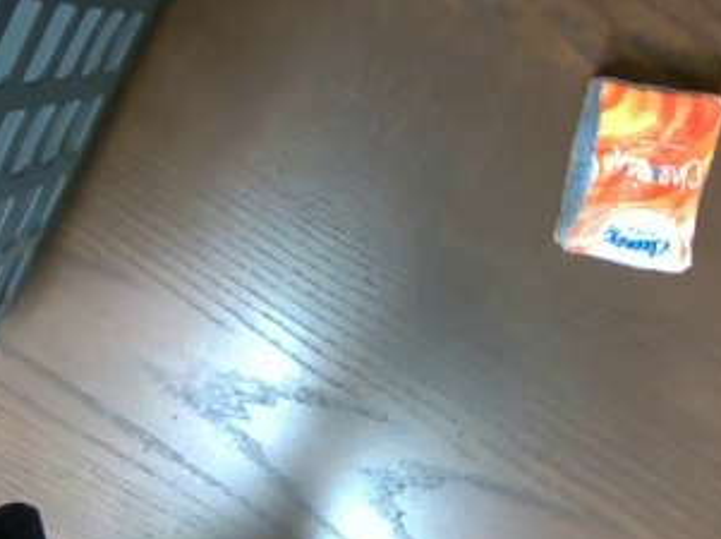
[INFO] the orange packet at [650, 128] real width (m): 0.055
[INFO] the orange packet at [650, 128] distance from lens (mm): 314
